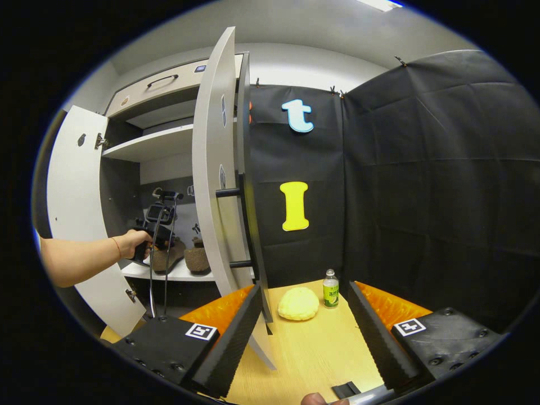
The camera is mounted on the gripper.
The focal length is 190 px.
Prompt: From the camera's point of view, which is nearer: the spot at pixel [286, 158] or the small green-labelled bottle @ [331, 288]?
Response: the small green-labelled bottle @ [331, 288]

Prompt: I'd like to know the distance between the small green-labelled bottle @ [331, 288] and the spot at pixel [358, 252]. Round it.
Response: 48cm

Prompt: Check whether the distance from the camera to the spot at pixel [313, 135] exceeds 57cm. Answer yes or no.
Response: yes

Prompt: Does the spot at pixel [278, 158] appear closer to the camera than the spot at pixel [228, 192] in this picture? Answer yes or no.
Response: no

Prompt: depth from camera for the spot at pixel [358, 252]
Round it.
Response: 97cm

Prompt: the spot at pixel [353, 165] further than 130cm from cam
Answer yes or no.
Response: no

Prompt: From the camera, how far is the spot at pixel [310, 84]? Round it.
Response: 102cm

